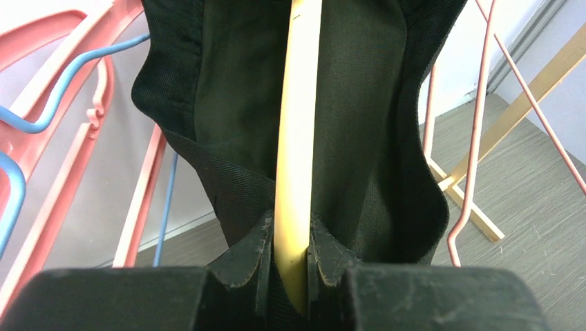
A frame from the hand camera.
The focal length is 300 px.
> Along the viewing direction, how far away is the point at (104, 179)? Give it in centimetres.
~39.2cm
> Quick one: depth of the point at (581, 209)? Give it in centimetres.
~61.2cm
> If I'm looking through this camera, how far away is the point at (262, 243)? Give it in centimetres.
~9.5cm
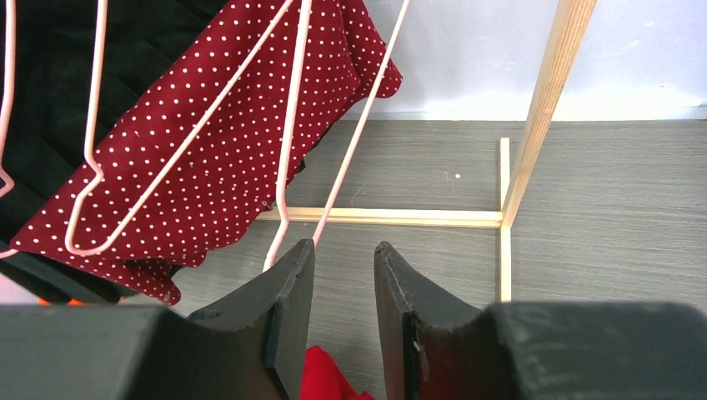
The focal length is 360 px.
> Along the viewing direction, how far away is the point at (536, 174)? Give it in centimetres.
~54.2cm
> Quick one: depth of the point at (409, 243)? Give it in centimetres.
~55.5cm
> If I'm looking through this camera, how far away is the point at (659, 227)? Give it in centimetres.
~47.0cm
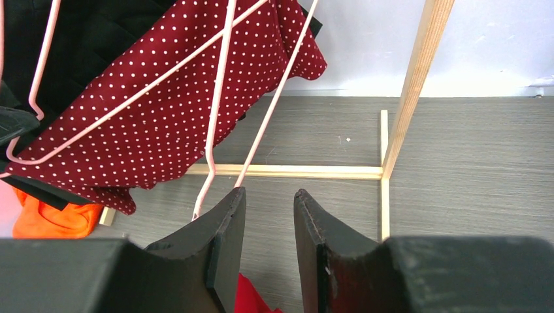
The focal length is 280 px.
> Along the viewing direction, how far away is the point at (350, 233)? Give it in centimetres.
~8.6cm
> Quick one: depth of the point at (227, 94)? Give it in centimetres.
~38.0cm
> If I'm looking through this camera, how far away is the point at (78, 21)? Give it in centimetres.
~27.9cm
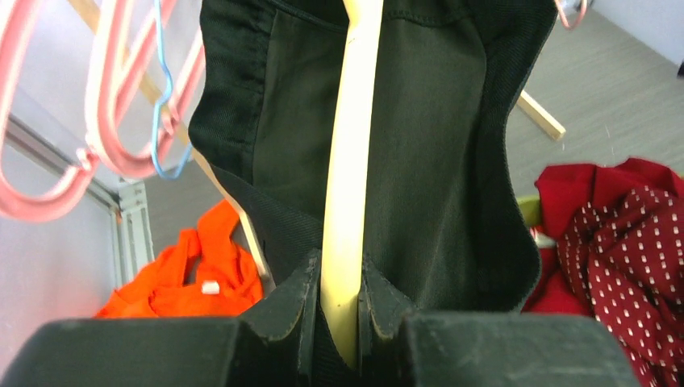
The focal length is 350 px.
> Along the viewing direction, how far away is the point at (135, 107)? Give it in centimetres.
~61.1cm
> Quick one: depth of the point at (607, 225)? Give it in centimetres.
~36.1cm
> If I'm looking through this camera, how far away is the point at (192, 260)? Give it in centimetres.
~57.4cm
